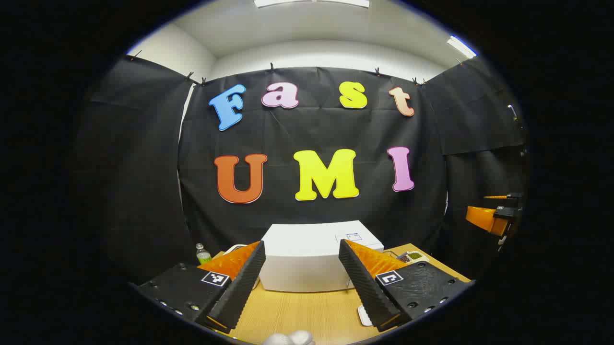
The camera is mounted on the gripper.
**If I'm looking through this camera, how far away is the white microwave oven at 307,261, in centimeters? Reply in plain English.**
The z-distance from the camera to the white microwave oven at 307,261 is 35.5cm.

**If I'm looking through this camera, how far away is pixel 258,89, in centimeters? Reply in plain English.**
The z-distance from the camera to pixel 258,89 is 76.4cm.

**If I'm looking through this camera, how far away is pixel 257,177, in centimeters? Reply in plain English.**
The z-distance from the camera to pixel 257,177 is 74.5cm.

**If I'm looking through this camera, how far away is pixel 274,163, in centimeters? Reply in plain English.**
The z-distance from the camera to pixel 274,163 is 76.0cm.

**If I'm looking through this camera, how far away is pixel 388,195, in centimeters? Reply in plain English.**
The z-distance from the camera to pixel 388,195 is 74.8cm.

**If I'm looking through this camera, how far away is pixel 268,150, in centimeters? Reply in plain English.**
The z-distance from the camera to pixel 268,150 is 76.1cm.

